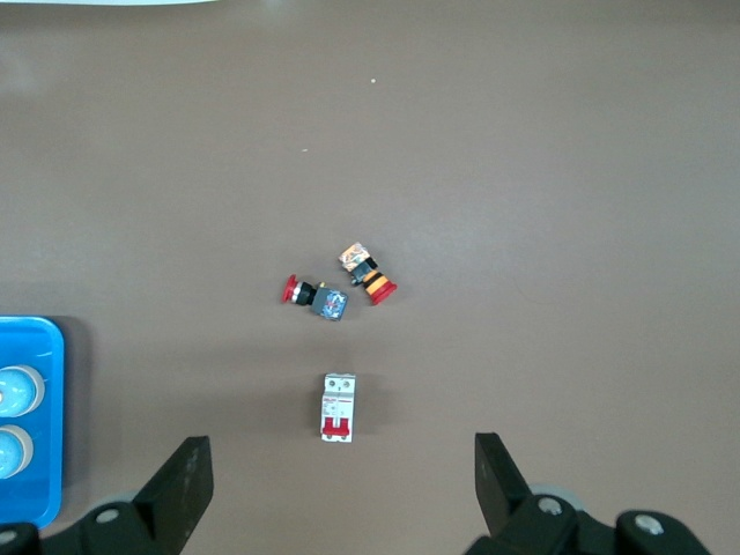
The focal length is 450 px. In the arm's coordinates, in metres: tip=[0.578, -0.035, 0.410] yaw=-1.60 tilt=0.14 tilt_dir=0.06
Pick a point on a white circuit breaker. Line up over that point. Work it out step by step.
White circuit breaker: at (338, 404)
Spot straight below the gripper: (365, 332)
Offset right in the picture ≈ -0.031 m
Offset up in the picture ≈ -0.076 m
Picture right, in the arm's axes = (cos(yaw), sin(yaw)) = (cos(-1.60), sin(-1.60)) = (-0.029, -1.000)
Picture up, in the arm's axes = (-sin(yaw), cos(yaw)) = (1.000, -0.029)
Move = offset right · picture right + offset up · picture up = -0.031 · (-0.029, -1.000) + (-0.076) · (1.000, -0.029) = (-0.075, 0.033) m
New position = tip + move = (0.578, -0.035) + (-0.075, 0.033) = (0.503, -0.002) m
Distance to move = √((-0.075)² + 0.033²) = 0.082 m
Lined up before moving (within 0.02 m)? 0.082 ≥ 0.02, so no
